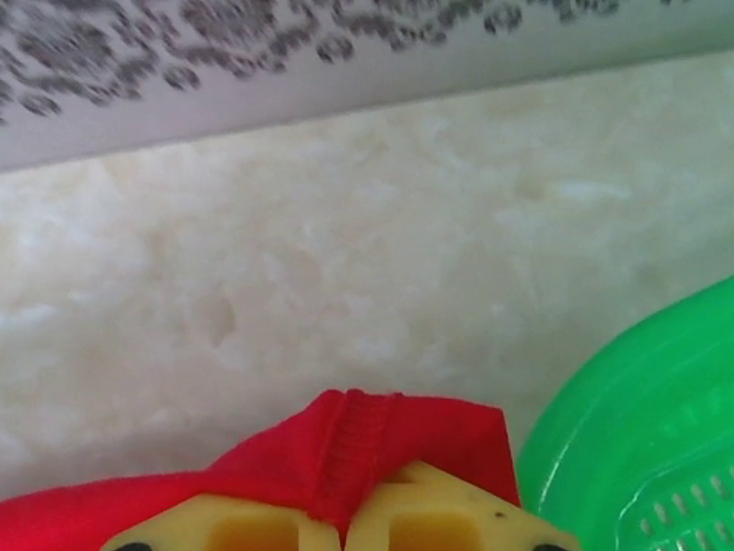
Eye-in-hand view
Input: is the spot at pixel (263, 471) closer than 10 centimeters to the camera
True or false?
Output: True.
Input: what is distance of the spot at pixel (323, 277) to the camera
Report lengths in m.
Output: 0.238 meters.
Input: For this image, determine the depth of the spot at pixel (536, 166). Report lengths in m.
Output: 0.237 meters.
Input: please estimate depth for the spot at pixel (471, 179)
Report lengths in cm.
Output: 23.9 centimeters.
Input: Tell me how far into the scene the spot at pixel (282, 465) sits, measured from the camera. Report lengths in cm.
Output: 8.1 centimeters.
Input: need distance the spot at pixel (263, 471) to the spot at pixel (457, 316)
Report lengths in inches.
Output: 6.1 inches.
